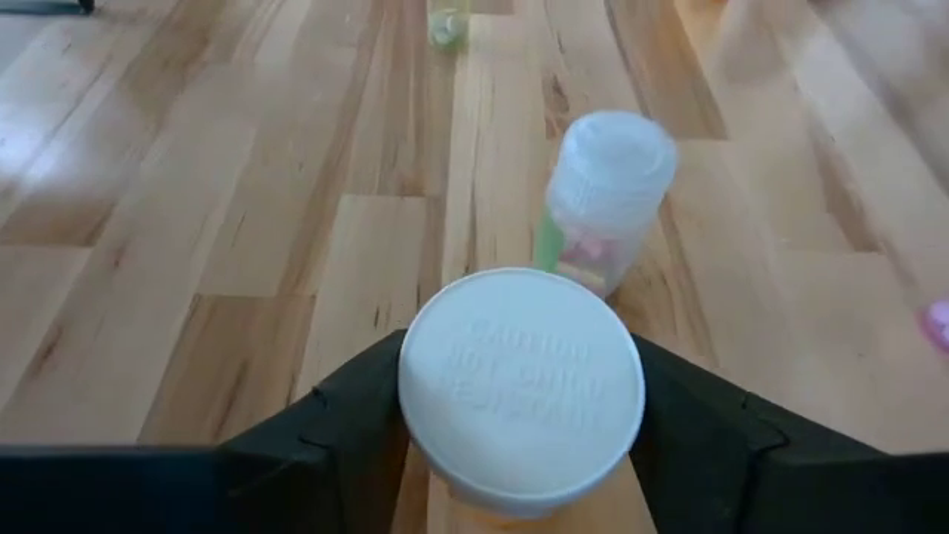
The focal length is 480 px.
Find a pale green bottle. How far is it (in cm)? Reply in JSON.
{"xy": [601, 208], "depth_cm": 13.0}
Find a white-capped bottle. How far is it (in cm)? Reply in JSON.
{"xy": [524, 389], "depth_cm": 8.5}
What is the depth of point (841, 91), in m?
0.248
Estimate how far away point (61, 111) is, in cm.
22.0
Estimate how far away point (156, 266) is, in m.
0.175
